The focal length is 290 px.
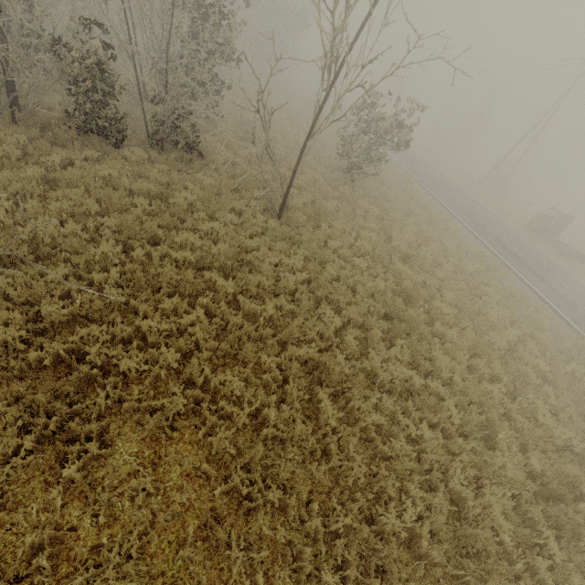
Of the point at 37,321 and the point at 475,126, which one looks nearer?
the point at 37,321

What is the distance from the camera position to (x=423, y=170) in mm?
27328

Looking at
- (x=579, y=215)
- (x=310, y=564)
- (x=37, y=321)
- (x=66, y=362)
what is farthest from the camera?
(x=579, y=215)

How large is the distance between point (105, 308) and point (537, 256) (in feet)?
78.8

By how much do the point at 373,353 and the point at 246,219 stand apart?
597 centimetres

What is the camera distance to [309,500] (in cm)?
469

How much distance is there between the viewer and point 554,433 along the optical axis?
7.07m

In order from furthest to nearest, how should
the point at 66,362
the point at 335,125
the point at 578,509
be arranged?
the point at 335,125
the point at 578,509
the point at 66,362

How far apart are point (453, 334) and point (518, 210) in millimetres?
28508

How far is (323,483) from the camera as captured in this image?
491 cm

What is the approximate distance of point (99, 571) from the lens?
329cm

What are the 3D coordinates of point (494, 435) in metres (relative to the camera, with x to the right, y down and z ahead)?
(4.72, 3.35, 6.85)

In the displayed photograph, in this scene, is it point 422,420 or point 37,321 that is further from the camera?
point 422,420

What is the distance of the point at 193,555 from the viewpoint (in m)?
3.65

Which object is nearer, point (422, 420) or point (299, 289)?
point (422, 420)

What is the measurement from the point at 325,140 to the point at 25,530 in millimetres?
24874

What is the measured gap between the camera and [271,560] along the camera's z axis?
13.1 ft

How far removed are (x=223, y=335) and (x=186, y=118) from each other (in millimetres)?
8944

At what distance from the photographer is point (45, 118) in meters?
9.45

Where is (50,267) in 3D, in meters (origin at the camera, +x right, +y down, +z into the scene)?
(-4.96, -0.52, 6.00)

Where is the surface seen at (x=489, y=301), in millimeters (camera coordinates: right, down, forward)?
(7481, 330, 11109)
